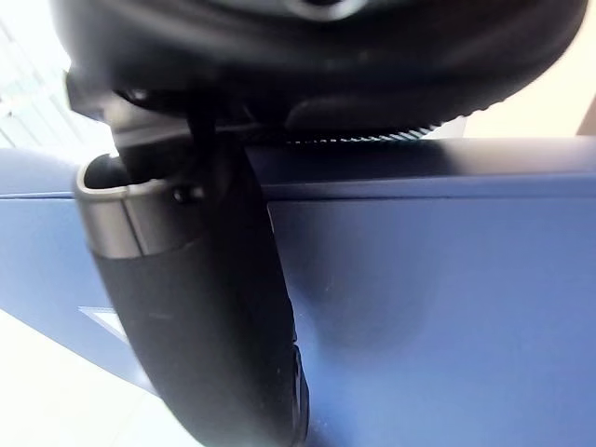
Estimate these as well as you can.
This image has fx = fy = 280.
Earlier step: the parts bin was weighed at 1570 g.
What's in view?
Black device with a grey ring, blue panel

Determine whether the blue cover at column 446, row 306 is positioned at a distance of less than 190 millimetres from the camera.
Yes

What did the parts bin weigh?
The parts bin weighed 1570 g.

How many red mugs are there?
None

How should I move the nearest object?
Slowly, without scraping nearby surfaces

